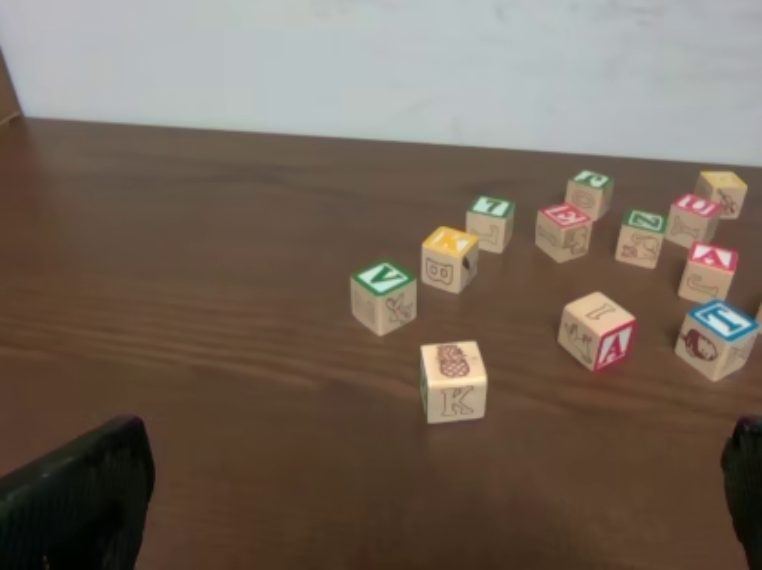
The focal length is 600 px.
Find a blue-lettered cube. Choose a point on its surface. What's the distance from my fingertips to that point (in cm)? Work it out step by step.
Where the fingertips would meet: pixel (426, 452), depth ≈ 9.5 cm
Blue-lettered cube: pixel (719, 331), depth ≈ 32.9 cm
Ahead = object depth - fingertip depth = 32.9 - 9.5 = 23.4 cm
Right of the fingertips ≈ 16.0 cm
Down from the fingertips ≈ 1.6 cm
Distance = √(ahead² + right² + down²) = √(23.4² + 16.0² + 1.6²) = 28.4 cm
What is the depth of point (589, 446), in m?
0.299
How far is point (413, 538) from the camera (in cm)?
25.6
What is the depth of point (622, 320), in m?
0.336
